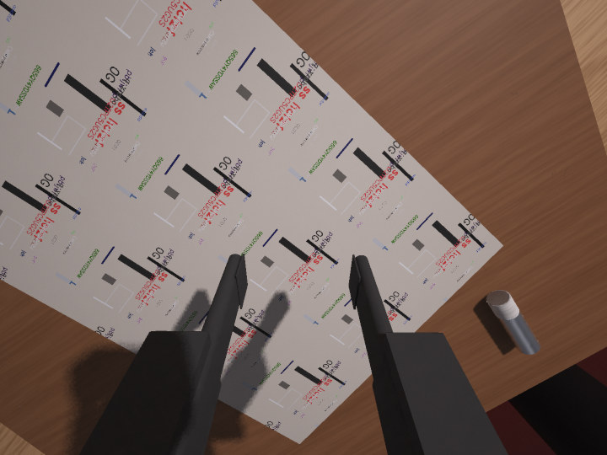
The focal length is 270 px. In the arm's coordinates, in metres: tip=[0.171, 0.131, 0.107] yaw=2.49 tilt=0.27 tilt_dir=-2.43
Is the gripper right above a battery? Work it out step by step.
Battery: pixel (512, 322)
Going straight down, the gripper lands at: (294, 234)
Offset right in the image ≈ 0.144 m
Offset up in the image ≈ -0.056 m
Image right, in the arm's axes = (cos(yaw), sin(yaw)) = (cos(2.49), sin(2.49)) = (-0.795, 0.606)
Image up, in the arm's axes = (-sin(yaw), cos(yaw)) = (-0.606, -0.795)
Move = offset right × image right + offset up × image up = 0.144 × (-0.795, 0.606) + (-0.056) × (-0.606, -0.795) = (-0.081, 0.132) m
Goal = tip + move = (0.171, 0.131) + (-0.081, 0.132) = (0.090, 0.263) m
Length of the move = √((-0.081)² + 0.132²) = 0.155 m
Lined up (within 0.02 m)? 0.155 ≥ 0.02, so no
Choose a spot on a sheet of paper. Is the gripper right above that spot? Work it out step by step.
Sheet of paper: pixel (205, 177)
Going straight down, the gripper lands at: (294, 234)
Offset right in the image ≈ -0.051 m
Offset up in the image ≈ 0.034 m
Image right, in the arm's axes = (cos(yaw), sin(yaw)) = (cos(2.49), sin(2.49)) = (-0.795, 0.606)
Image up, in the arm's axes = (-sin(yaw), cos(yaw)) = (-0.606, -0.795)
Move = offset right × image right + offset up × image up = -0.051 × (-0.795, 0.606) + 0.034 × (-0.606, -0.795) = (0.020, -0.058) m
Goal = tip + move = (0.171, 0.131) + (0.020, -0.058) = (0.191, 0.073) m
Length of the move = √(0.020² + (-0.058)²) = 0.061 m
Lined up (within 0.02 m)? 0.061 ≥ 0.02, so no
